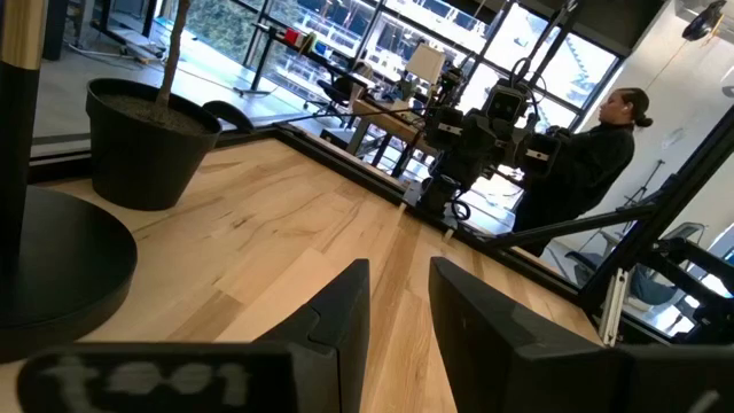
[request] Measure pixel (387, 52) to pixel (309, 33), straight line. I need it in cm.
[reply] About 79.2 cm
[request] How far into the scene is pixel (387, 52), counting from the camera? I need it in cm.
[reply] About 373.1 cm
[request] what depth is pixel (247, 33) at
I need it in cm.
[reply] About 403.0 cm
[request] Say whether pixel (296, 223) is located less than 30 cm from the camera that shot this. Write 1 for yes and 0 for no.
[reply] 0
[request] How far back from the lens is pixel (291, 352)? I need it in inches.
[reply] About 1.4 in
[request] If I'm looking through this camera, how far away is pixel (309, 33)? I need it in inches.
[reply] About 143.9 in
